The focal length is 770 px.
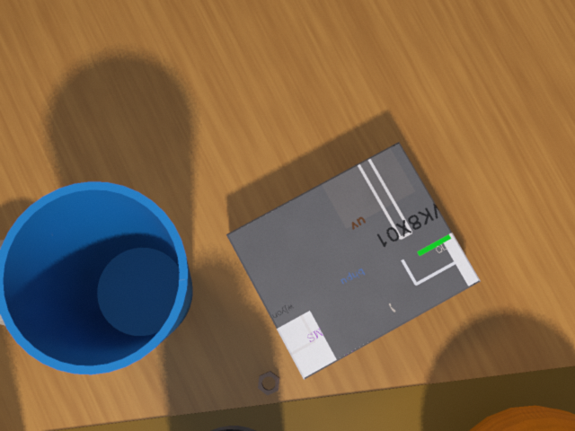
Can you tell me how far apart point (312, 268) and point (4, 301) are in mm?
131

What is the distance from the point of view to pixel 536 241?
371 mm

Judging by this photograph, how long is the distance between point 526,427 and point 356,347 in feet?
0.25

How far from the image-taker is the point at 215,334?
0.36 metres

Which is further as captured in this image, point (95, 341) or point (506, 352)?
point (506, 352)

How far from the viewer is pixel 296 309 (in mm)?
338

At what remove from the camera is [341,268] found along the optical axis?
341mm

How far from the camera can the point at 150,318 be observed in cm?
36.1

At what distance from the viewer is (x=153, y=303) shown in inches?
14.27

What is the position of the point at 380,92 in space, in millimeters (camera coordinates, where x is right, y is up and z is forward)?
(46, 61, 383)

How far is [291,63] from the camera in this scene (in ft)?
1.26

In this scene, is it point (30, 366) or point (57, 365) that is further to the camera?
point (30, 366)

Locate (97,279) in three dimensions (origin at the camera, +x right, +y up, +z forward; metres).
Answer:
(-0.090, -0.030, 0.362)

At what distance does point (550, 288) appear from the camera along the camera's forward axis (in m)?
0.37

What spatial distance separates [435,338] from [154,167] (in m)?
0.16

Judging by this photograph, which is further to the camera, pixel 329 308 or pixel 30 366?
pixel 30 366

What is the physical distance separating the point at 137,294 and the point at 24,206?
2.82 inches
